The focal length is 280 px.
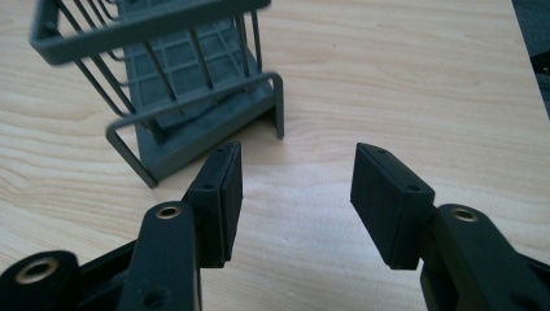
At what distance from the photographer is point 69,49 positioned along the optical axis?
0.098 m

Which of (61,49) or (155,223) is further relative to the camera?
(61,49)

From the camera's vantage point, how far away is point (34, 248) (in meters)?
0.163

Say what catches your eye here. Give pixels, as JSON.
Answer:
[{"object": "wire basket", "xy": [180, 97]}]

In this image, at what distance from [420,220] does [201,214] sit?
0.059 meters

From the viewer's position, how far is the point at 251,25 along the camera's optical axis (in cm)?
27.5

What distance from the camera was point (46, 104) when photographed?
0.231 meters

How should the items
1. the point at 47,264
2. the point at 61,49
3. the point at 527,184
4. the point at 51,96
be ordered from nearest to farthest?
the point at 47,264
the point at 61,49
the point at 527,184
the point at 51,96

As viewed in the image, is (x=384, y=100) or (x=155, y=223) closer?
(x=155, y=223)

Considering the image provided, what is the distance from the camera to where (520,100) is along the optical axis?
20.1 centimetres

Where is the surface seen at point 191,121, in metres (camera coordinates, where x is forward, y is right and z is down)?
(0.175, -0.051, -0.022)

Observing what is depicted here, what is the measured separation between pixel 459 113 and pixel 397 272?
0.410 ft

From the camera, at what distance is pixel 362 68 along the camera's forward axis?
0.753 ft

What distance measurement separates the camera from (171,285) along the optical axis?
0.049 metres

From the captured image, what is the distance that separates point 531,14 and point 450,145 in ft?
5.385

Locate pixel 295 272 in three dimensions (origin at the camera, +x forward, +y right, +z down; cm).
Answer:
(14.7, 1.1, 6.1)

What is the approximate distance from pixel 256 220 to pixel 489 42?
24.8 centimetres

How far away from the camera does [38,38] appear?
0.324 ft
